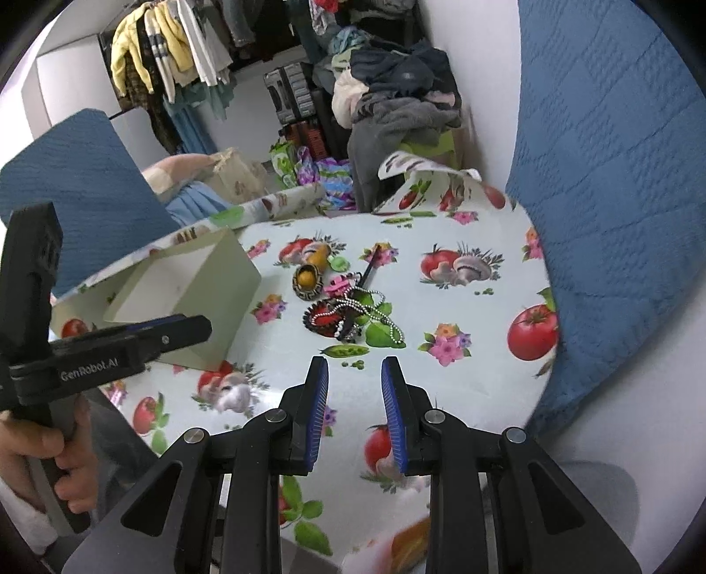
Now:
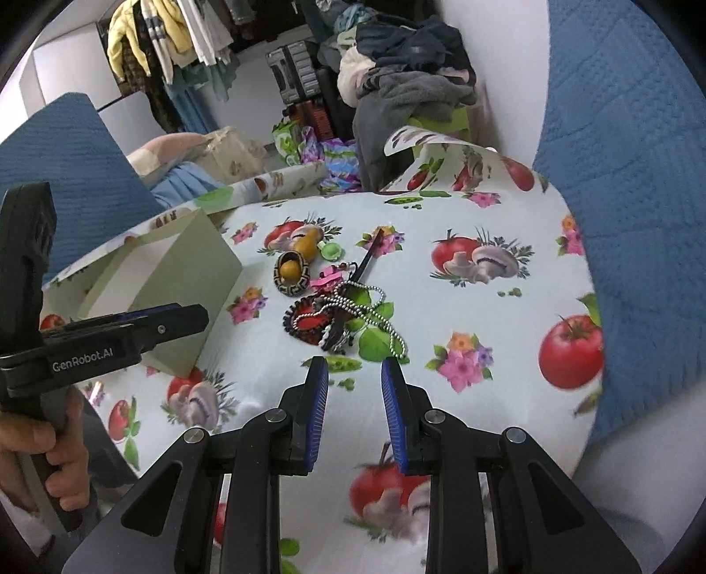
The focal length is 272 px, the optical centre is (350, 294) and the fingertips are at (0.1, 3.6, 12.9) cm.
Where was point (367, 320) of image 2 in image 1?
[371, 316]
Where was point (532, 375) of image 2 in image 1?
[502, 351]
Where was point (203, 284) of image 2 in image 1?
[227, 292]
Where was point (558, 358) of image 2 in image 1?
[522, 338]
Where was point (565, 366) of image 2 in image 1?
[527, 343]
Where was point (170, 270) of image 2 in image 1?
[203, 278]
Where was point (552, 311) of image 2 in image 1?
[517, 304]
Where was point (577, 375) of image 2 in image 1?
[537, 349]
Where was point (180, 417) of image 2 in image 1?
[212, 404]
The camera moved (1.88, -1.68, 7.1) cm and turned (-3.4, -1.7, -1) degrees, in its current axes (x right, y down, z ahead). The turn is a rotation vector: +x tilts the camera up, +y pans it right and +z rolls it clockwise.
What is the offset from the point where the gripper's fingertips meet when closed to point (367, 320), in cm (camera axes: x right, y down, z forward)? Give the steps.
Match in image 1: (371, 316)
Lens distortion: small
With the camera's turn undone = (371, 316) rotated by (3.4, 1.7, 1) degrees = (379, 300)
Shift in y = 300 - 320 = -20 px
Pixels from centre = 300 - 294 = 6 px
Depth = (focal length × move down - pixels from centre × move ahead) / shift = (272 × (-1.68) - 6 × 7.1) / (-20) = (-456.96 - 42.6) / (-20) = -499.56 / (-20) = 25.0 cm
Right of the camera = (x - centre x) × depth / focal length = (367 - 350) × 25.0 / 272 = 1.6 cm
Down from the camera = (y - centre y) × depth / focal length = (320 - 294) × 25.0 / 272 = 2.4 cm
From the fingertips = (right, down, depth) - fingertips = (1.6, 2.4, 25.0) - (0.1, 3.6, 12.9) = (1.5, -1.2, 12.1) cm
Between the fingers? no
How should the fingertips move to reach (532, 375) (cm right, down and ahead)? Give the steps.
Match in image 1: (502, 351)
Lens distortion: too large to triangulate
Depth by eye ≈ 17.8 cm
Right of the camera ≈ 14.8 cm
Down from the camera ≈ 6.5 cm
From the fingertips = (right, down, depth) - fingertips = (14.8, 6.5, 17.8) - (0.1, 3.6, 12.9) = (14.7, 2.9, 4.9) cm
Between the fingers? no
